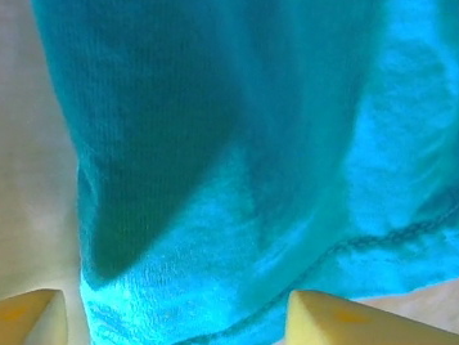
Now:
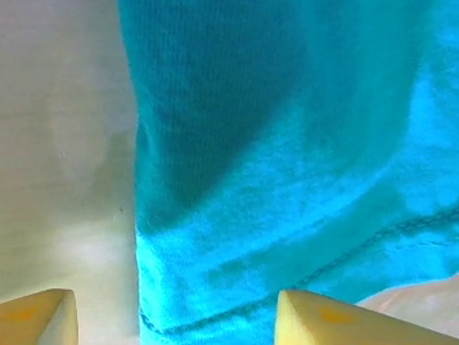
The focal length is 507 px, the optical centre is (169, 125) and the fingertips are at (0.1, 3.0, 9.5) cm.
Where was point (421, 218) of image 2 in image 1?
[373, 236]
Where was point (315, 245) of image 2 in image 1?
[275, 272]
